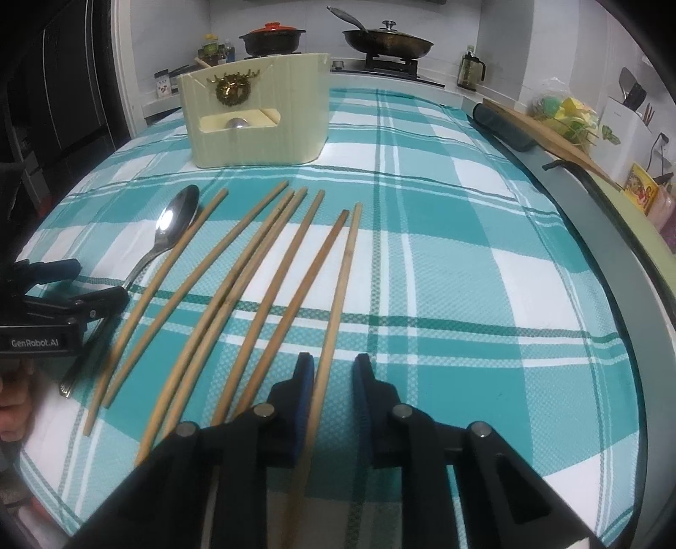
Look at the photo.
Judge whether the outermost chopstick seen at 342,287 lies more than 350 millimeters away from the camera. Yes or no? no
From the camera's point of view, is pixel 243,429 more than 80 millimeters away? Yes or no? no
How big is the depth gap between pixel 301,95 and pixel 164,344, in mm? about 65 millimeters
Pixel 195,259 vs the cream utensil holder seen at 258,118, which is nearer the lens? pixel 195,259
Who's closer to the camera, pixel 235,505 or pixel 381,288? pixel 235,505
